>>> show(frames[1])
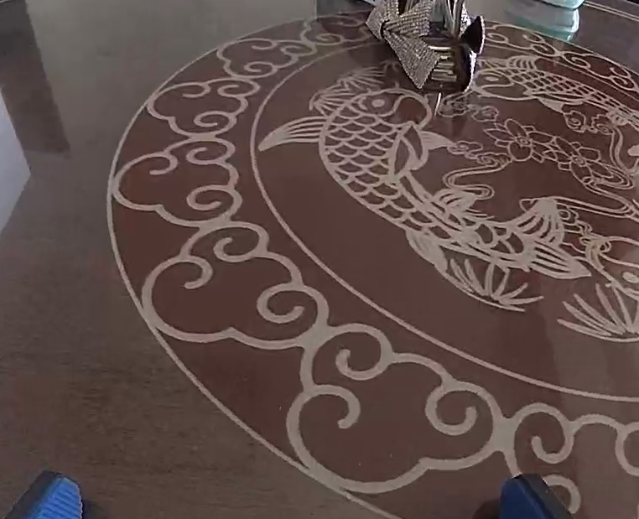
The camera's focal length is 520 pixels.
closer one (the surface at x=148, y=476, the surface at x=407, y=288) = The surface at x=148, y=476
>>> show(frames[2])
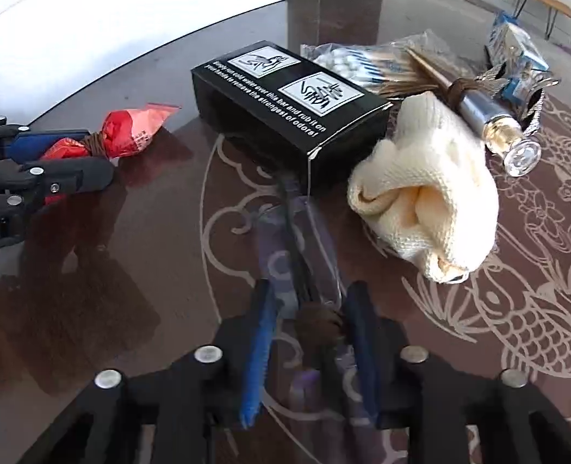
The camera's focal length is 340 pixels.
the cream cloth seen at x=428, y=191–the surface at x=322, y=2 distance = 32.6cm
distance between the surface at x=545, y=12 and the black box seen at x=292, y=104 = 265.3cm
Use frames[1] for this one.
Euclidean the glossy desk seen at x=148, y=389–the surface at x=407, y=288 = 8.1cm
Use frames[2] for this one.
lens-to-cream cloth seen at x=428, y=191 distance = 10.5cm
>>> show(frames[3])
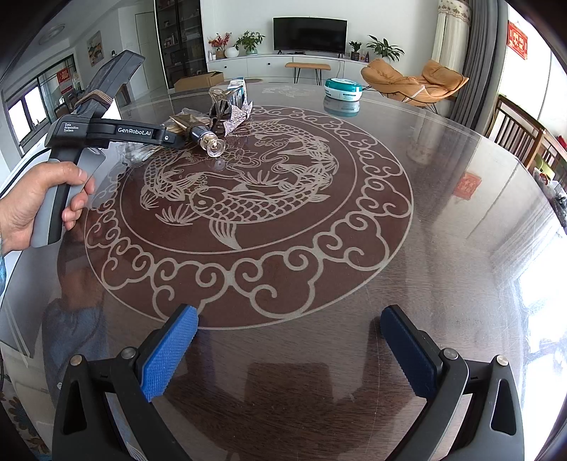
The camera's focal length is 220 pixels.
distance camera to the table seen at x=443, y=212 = 16.3cm
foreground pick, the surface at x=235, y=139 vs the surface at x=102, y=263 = The surface at x=102, y=263
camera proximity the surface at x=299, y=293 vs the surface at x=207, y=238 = The surface at x=299, y=293
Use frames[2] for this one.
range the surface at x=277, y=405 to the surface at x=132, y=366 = 6.0cm
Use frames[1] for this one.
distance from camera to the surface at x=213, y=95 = 23.0cm
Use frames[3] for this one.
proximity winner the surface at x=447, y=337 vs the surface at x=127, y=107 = The surface at x=447, y=337
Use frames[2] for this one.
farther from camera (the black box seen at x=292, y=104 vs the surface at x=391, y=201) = The black box seen at x=292, y=104
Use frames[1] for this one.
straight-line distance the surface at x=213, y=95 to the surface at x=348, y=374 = 15.5cm
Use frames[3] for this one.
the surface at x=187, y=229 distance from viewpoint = 15.2cm
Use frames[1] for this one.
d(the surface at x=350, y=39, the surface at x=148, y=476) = 25.2cm
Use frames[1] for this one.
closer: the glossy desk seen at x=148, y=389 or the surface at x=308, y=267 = The glossy desk seen at x=148, y=389
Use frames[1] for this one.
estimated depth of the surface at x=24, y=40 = 30.0cm
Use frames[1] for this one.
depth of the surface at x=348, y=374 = 13.4cm
